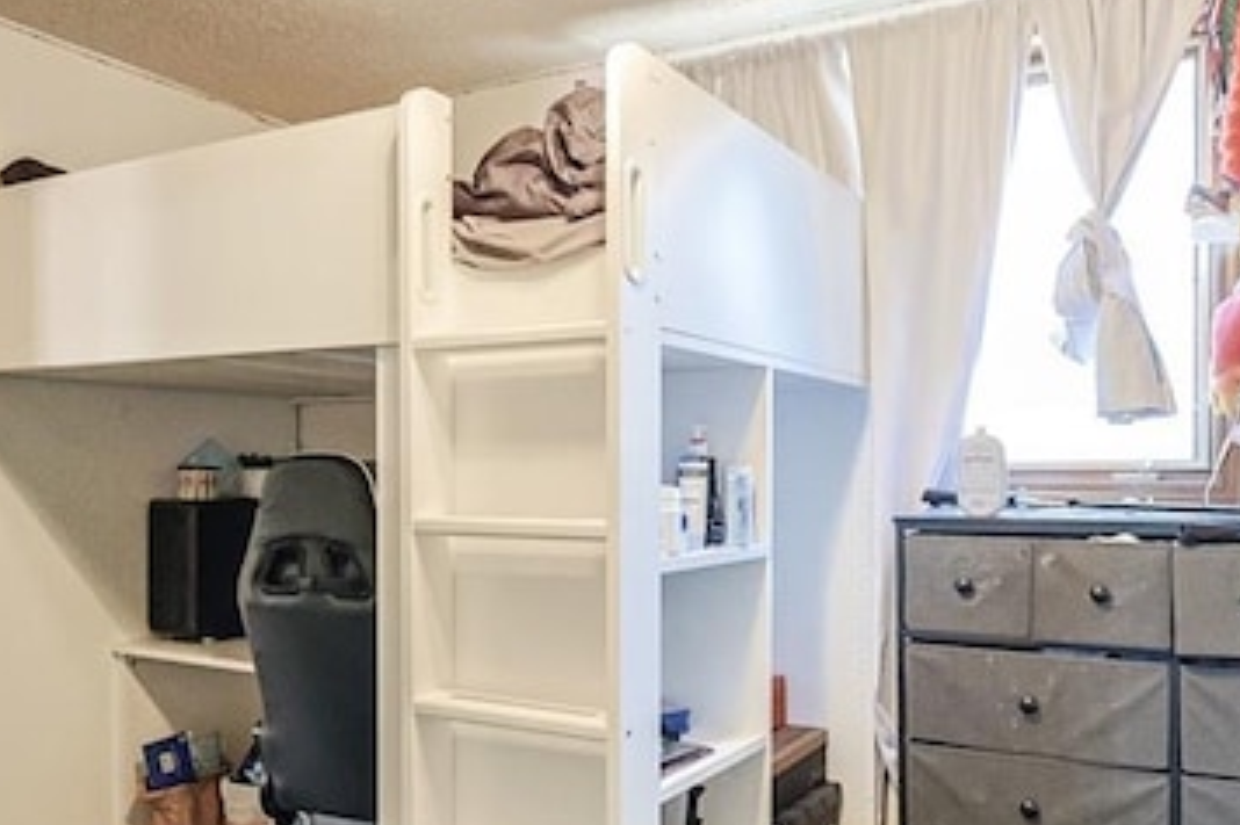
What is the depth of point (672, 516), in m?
1.85
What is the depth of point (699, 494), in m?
1.98
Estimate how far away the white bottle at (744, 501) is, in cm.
205.9
